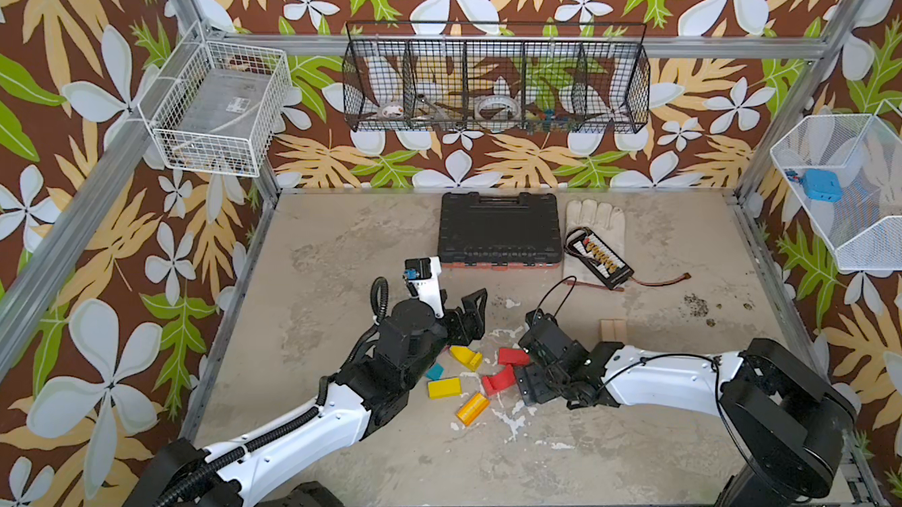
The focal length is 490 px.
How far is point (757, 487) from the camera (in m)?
0.56
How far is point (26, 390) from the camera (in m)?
0.59
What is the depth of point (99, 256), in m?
0.70
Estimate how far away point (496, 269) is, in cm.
106.6
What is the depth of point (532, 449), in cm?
84.8
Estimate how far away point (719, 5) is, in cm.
90.5
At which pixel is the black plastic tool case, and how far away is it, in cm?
(523, 229), 109.7 cm
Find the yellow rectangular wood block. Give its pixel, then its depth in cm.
(451, 387), 90.8 cm
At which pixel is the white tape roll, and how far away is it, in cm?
(487, 106), 100.3 cm
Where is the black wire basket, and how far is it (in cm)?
(424, 77), 99.2 cm
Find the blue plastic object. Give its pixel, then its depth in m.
(820, 184), 0.875 m
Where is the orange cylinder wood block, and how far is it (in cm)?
(471, 411), 87.5 cm
